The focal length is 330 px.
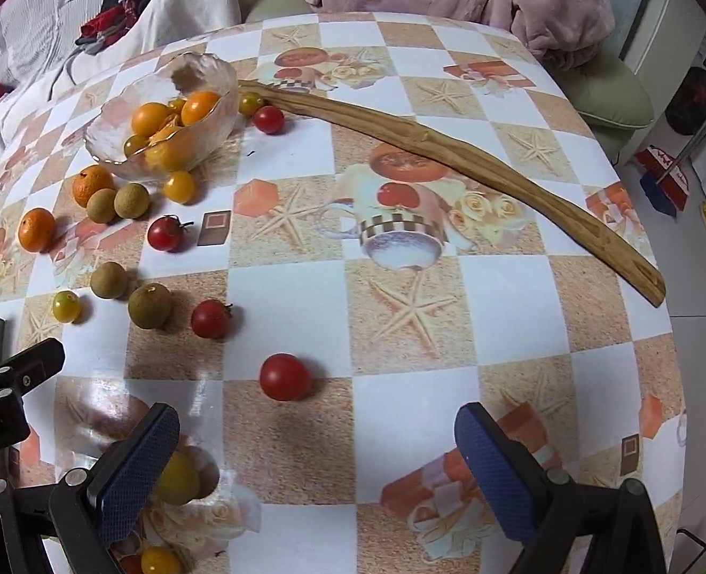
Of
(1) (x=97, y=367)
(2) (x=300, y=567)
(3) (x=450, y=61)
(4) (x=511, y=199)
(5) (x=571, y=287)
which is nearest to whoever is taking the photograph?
(2) (x=300, y=567)

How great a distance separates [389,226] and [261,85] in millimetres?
179

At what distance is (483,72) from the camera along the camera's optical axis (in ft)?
0.87

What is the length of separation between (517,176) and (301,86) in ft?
0.63

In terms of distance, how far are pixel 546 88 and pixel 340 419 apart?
14.76 inches

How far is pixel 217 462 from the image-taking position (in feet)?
0.45

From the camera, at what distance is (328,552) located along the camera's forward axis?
0.12 m

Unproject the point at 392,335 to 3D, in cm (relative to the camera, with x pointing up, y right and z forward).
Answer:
(-2.5, 2.0, 16.6)

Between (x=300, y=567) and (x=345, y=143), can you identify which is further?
(x=345, y=143)

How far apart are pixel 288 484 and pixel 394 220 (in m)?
0.16

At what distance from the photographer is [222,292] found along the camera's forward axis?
0.17 metres

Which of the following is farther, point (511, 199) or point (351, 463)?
point (511, 199)

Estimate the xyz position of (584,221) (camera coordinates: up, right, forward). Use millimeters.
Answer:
(49, 165, 187)

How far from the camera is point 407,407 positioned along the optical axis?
0.15 metres

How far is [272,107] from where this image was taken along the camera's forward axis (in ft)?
0.69

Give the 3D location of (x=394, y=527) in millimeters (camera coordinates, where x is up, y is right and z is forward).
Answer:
(-115, 24, 128)

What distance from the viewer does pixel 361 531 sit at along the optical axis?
127mm

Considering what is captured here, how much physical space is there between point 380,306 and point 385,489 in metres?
0.09

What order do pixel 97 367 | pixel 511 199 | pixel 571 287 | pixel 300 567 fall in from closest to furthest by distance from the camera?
pixel 300 567
pixel 97 367
pixel 571 287
pixel 511 199

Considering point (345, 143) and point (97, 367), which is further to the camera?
point (345, 143)

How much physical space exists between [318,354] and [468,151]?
168mm

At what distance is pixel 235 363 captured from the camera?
15.8cm

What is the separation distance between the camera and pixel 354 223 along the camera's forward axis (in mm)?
191
